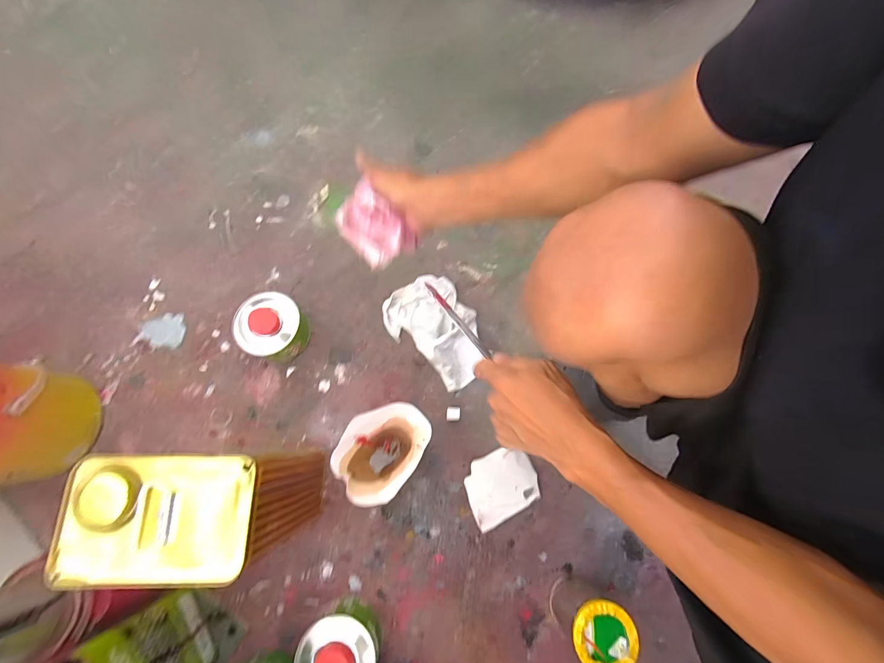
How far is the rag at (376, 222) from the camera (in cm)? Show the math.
Endpoints: (354, 187), (413, 249)
Real span ≈ 11.2 cm
Apparent span = √((413 − 354)² + (249 − 187)²) = 86 px
Focal length ≈ 370 px
Distance = focal length × real span / apparent span = 370 × 11.2 / 86 = 48.2 cm
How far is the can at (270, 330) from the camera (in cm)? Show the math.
Endpoints: (231, 326), (309, 326)
Real span ≈ 12.6 cm
Apparent span = 309 − 231 = 78 px
Distance = focal length × real span / apparent span = 370 × 12.6 / 78 = 59.8 cm
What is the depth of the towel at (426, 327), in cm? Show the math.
Endpoints: (390, 294), (474, 378)
Real span ≈ 19.7 cm
Apparent span = √((474 − 390)² + (378 − 294)²) = 119 px
Distance = focal length × real span / apparent span = 370 × 19.7 / 119 = 61.3 cm
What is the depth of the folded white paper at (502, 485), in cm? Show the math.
Endpoints: (468, 502), (535, 469)
Real span ≈ 11.5 cm
Apparent span = √((535 − 468)² + (502 − 469)²) = 75 px
Distance = focal length × real span / apparent span = 370 × 11.5 / 75 = 56.7 cm
